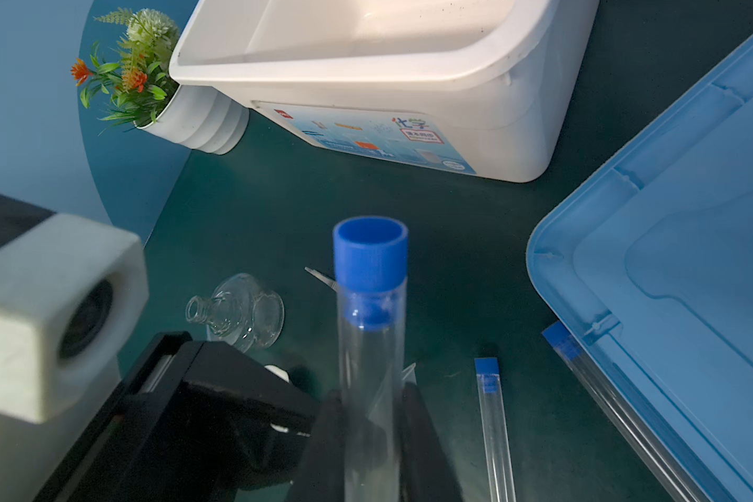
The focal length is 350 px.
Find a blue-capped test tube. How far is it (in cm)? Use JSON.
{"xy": [369, 240], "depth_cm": 7.1}
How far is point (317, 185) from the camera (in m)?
0.418
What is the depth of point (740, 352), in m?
0.187
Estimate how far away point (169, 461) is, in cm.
10.9
